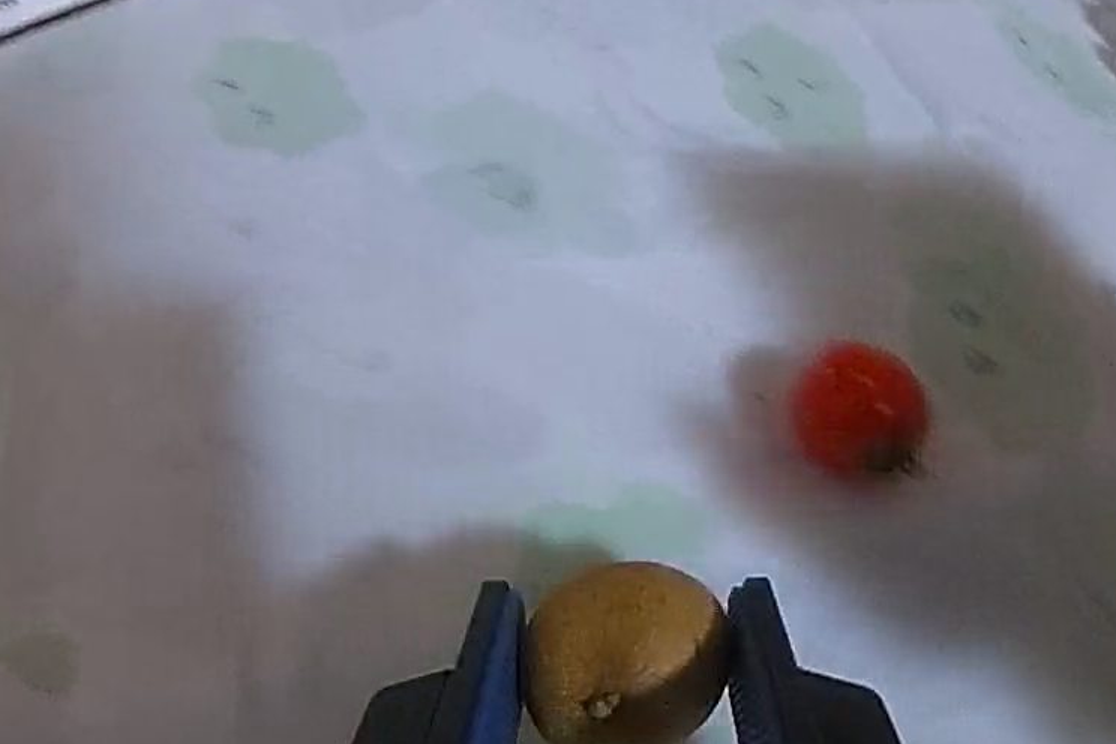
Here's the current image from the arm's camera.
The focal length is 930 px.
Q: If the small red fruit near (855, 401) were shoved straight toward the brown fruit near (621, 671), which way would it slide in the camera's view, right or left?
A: left
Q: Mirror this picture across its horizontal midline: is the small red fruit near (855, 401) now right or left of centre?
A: right
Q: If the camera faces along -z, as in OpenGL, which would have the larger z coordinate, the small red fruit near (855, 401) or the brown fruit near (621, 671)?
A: the brown fruit
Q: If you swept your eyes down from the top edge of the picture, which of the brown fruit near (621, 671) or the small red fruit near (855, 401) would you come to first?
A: the small red fruit
